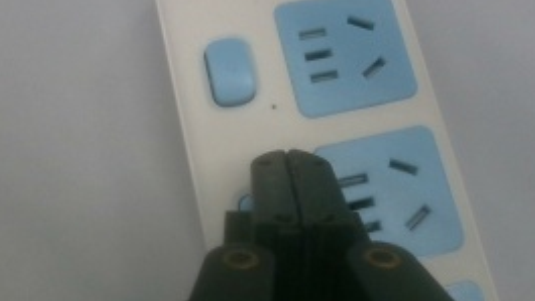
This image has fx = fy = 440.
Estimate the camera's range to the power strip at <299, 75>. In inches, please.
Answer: 4.6
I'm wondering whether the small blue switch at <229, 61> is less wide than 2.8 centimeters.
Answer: yes
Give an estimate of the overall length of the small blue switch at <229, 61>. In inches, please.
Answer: 0.7
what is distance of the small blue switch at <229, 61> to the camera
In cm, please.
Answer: 11.7
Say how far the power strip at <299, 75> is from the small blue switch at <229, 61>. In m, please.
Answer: 0.019
